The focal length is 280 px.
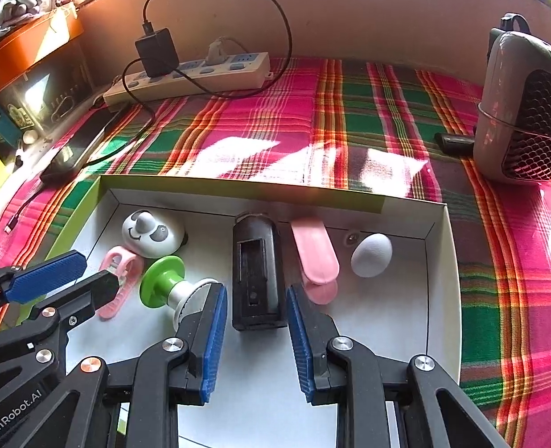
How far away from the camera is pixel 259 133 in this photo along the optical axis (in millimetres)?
245

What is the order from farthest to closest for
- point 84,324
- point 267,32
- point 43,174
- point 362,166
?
point 267,32 > point 43,174 > point 362,166 > point 84,324

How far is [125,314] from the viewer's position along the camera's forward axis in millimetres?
147

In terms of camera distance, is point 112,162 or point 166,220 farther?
point 112,162

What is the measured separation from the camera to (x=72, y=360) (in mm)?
127

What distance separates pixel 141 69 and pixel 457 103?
1.733ft

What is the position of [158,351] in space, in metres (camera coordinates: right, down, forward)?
(-0.035, 0.039, 0.071)

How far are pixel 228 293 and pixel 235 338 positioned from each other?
0.03m

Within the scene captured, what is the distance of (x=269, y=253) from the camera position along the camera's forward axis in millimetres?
141

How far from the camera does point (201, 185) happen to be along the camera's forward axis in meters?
0.17

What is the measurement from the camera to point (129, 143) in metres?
0.27

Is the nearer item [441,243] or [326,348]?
[326,348]

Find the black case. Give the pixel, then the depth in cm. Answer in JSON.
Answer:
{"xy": [258, 276], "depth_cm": 13.5}

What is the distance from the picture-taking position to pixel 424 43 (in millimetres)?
295

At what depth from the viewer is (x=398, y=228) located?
0.510ft

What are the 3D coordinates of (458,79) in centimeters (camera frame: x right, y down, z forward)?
(28.7, -21.9, 30.9)

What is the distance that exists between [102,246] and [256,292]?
0.13 meters

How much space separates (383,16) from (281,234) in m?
0.35
